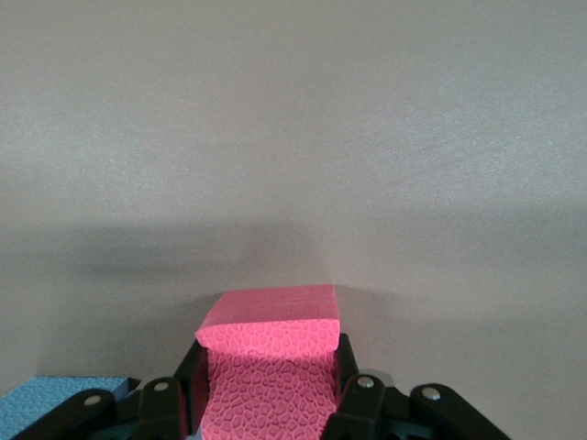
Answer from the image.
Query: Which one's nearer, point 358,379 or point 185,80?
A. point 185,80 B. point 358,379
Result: B. point 358,379
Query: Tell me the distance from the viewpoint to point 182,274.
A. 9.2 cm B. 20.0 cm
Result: B. 20.0 cm
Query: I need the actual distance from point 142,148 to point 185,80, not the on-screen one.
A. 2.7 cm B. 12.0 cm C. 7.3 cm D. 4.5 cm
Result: D. 4.5 cm
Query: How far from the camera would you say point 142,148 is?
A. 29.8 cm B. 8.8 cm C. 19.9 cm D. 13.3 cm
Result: C. 19.9 cm
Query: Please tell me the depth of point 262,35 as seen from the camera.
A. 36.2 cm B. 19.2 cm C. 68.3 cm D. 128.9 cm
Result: B. 19.2 cm
